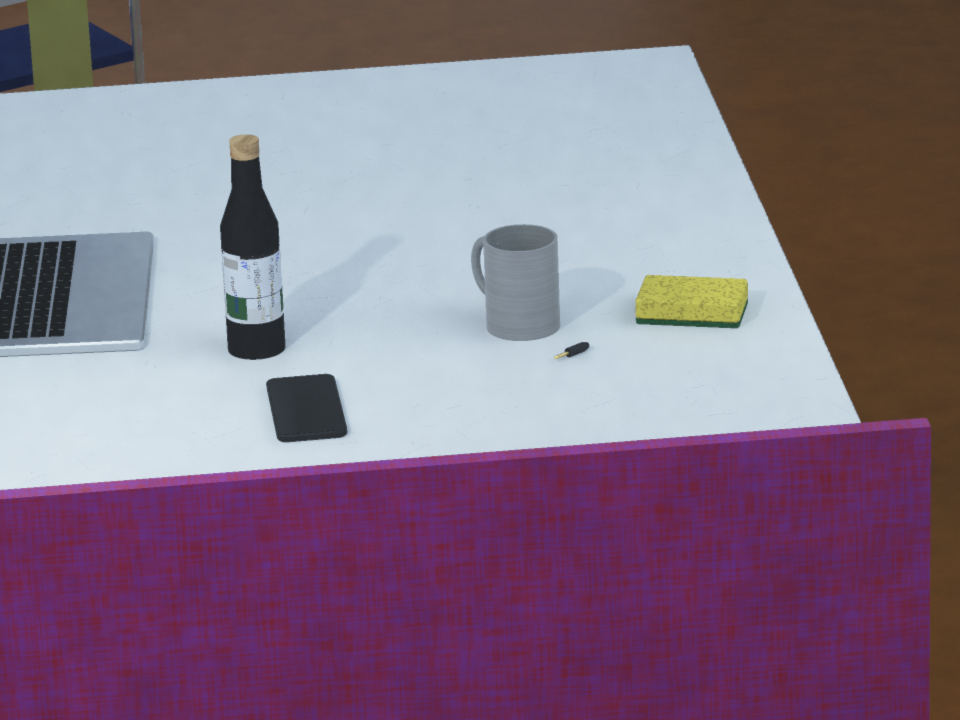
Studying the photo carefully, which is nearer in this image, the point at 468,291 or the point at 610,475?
the point at 610,475

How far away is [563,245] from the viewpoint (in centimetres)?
482.0

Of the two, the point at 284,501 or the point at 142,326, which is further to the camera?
the point at 142,326

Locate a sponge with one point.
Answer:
(691, 301)

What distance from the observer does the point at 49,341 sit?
459.7 cm

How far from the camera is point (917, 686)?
4.162m

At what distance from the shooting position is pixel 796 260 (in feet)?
22.645

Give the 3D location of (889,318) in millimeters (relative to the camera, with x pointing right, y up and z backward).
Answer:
(617, 63, -6680)

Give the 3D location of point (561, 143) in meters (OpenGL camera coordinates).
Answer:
(0.094, 0.249, -5.105)

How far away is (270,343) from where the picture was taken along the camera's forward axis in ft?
14.968

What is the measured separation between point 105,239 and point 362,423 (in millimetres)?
565

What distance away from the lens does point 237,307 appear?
4.545m

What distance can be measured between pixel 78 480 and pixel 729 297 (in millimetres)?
733

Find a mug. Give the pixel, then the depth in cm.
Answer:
(519, 281), 455.7 cm

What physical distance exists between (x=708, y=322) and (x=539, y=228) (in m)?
0.201

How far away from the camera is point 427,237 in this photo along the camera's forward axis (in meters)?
4.855

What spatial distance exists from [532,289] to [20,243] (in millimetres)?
627

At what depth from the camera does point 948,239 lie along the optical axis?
695.9 cm
